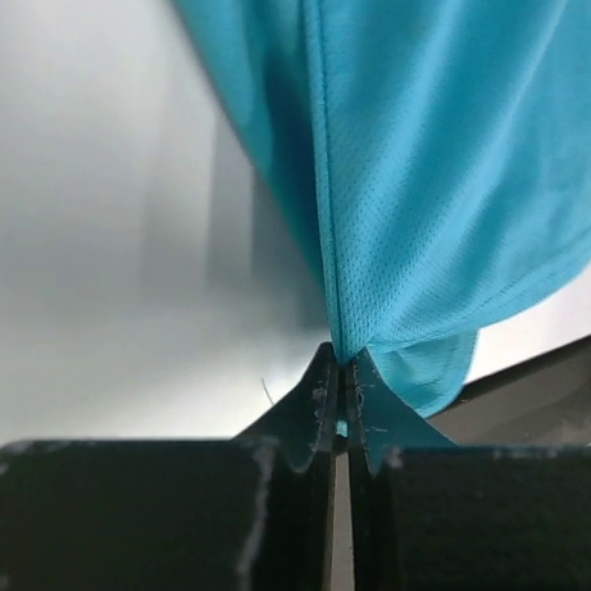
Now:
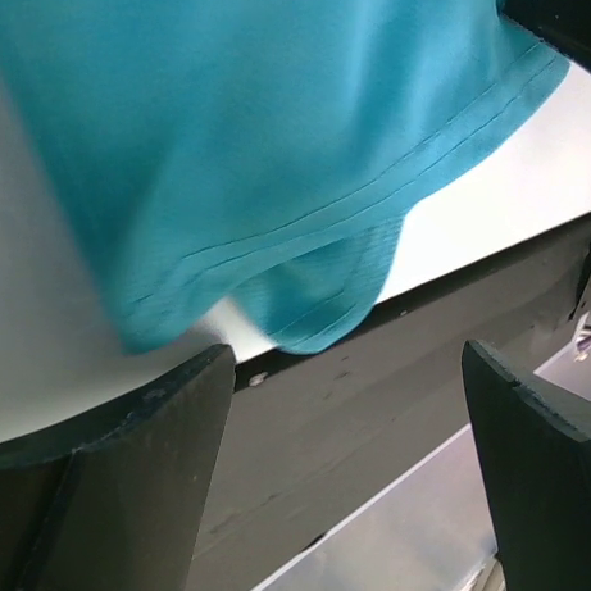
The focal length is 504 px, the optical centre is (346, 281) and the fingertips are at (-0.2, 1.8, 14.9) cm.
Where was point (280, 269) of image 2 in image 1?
[394, 356]
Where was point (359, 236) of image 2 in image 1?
[448, 339]
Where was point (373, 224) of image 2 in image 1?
[461, 331]
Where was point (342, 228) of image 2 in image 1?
[442, 333]
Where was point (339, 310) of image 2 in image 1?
[436, 392]
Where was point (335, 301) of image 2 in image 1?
[430, 385]
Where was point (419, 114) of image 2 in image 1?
[503, 271]
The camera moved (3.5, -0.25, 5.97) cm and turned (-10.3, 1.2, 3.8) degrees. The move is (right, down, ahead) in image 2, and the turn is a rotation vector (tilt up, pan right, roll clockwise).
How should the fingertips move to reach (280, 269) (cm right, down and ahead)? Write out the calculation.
Match in image 1: (394, 356)
Lens distortion: small
With the camera's turn undone = (394, 356) rotated by (10.3, -1.2, -3.8) degrees = (385, 262)
Shift in x = 385 - 280 = 105 px
Pixels from centre = 385 - 346 = 39 px
Depth = (focal length × move right - pixels from centre × move ahead) / shift = (504 × 3.5 - 39 × 5.97) / 105 = (1764 - 232.83) / 105 = 1531.17 / 105 = 14.6 cm
Right of the camera = (x - centre x) × depth / focal length = (280 - 346) × 14.6 / 504 = -1.9 cm
Down from the camera = (y - centre y) × depth / focal length = (269 - 281) × 14.6 / 504 = -0.3 cm
From the fingertips = (right, down, depth) - fingertips = (-1.9, -0.3, 14.6) - (-0.2, 1.8, 14.9) = (-1.7, -2.1, -0.3) cm
If I closed now, would that point be between the fingertips? maybe
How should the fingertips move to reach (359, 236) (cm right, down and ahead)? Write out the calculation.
Match in image 1: (448, 339)
Lens distortion: small
With the camera's turn undone = (448, 339) rotated by (10.3, -1.2, -3.8) degrees = (437, 242)
Shift in x = 437 - 359 = 78 px
Pixels from centre = 437 - 346 = 91 px
Depth = (focal length × move right - pixels from centre × move ahead) / shift = (504 × 3.5 - 91 × 5.97) / 78 = (1764 - 543.27) / 78 = 1220.73 / 78 = 15.7 cm
Right of the camera = (x - centre x) × depth / focal length = (359 - 346) × 15.7 / 504 = 0.4 cm
Down from the camera = (y - centre y) × depth / focal length = (236 - 281) × 15.7 / 504 = -1.4 cm
From the fingertips = (right, down, depth) - fingertips = (0.4, -1.4, 15.7) - (-0.2, 1.8, 14.9) = (0.6, -3.2, 0.8) cm
If I closed now, would that point be between the fingertips? no
